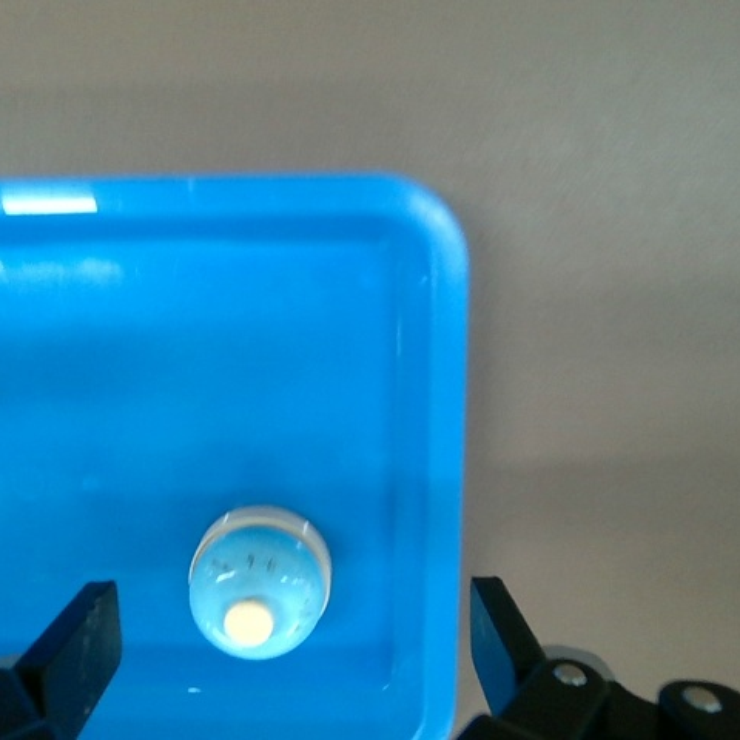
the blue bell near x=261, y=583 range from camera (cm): 24.4
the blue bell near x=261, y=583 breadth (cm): 6.1
